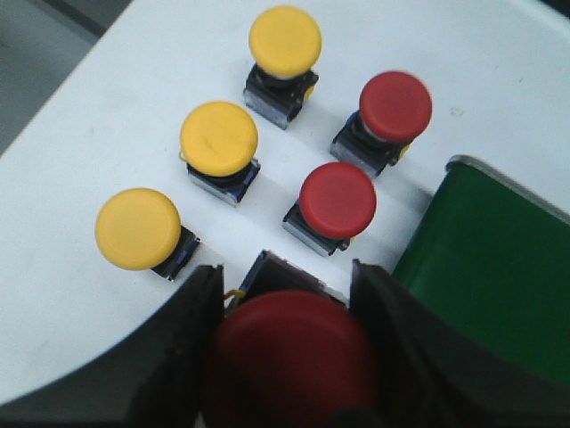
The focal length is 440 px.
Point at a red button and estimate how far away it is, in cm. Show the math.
Pixel: (337, 195)
Endpoints: (311, 173), (365, 227)
Size in the image = √((365 − 311)² + (227 − 173)²) = 76 px
Actual size ≈ 3.7 cm
Distance from the camera = focal length × actual size / size in the image = 440 × 3.7 / 76 = 21.4 cm
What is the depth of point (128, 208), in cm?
20.2
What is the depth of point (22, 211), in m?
0.272
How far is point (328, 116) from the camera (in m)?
0.303
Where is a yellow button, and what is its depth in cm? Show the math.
Pixel: (137, 229)
Endpoints: (95, 229), (180, 229)
Size in the image = 180 − 95 = 85 px
Actual size ≈ 3.8 cm
Distance from the camera = focal length × actual size / size in the image = 440 × 3.8 / 85 = 19.7 cm
